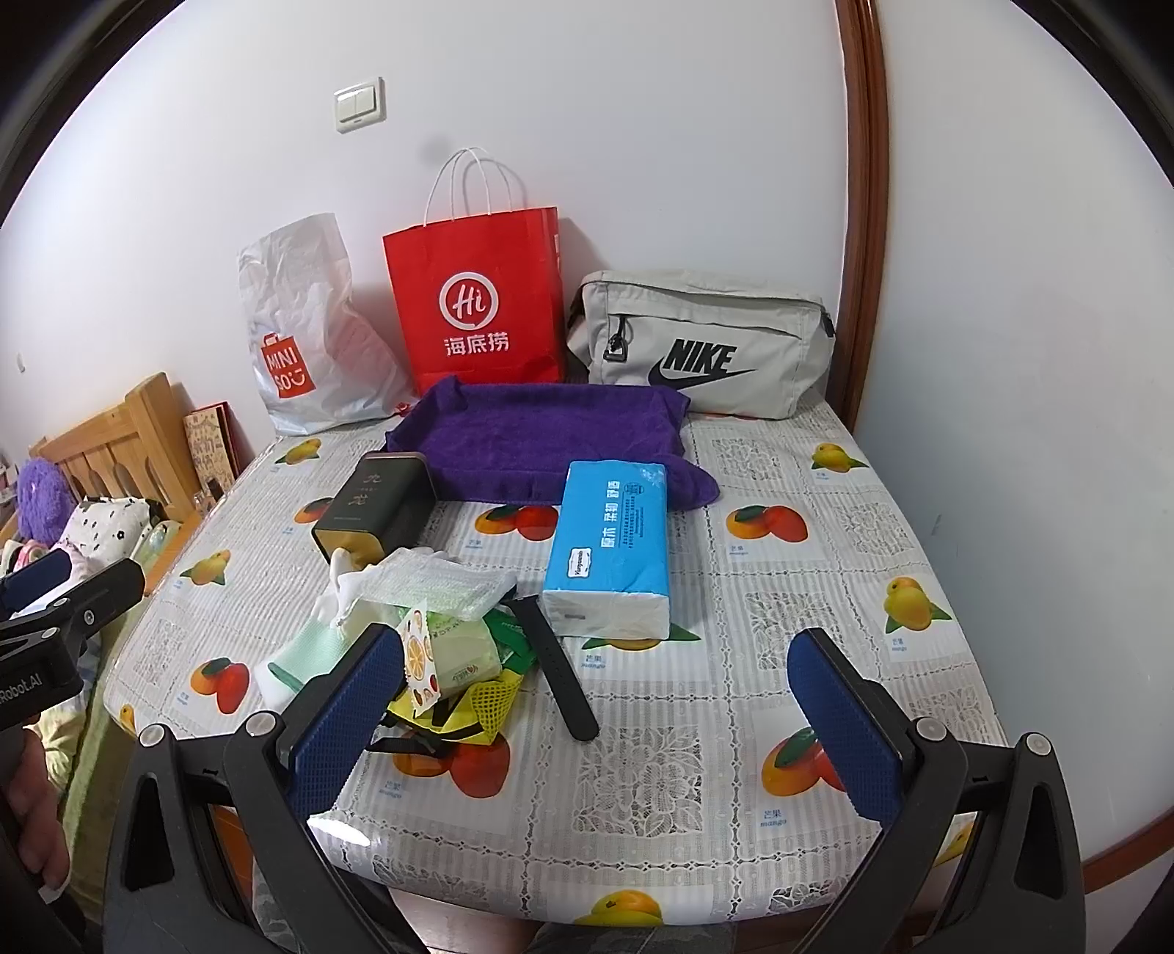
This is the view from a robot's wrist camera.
### In a largest-first ranking, would it be wrong to place the grey Nike pouch behind the tissue pack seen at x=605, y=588?
yes

### Turn the image a quarter turn anticlockwise: which of the tissue pack or the grey Nike pouch is then nearer the left-hand edge?
the grey Nike pouch

### In the OpenGL convention, where the camera looks down the negative z axis, which object has the more negative z value, the grey Nike pouch or the tissue pack?
the grey Nike pouch

### If a torch held at the camera lights two identical objects, which ends up lit more weakly, the grey Nike pouch or the tissue pack?
the grey Nike pouch

### Would the tissue pack fit inside a box that only just holds the grey Nike pouch?
yes

### With a dark bar growing down from the image's top, would the tissue pack stay uncovered longer than the grey Nike pouch?
yes

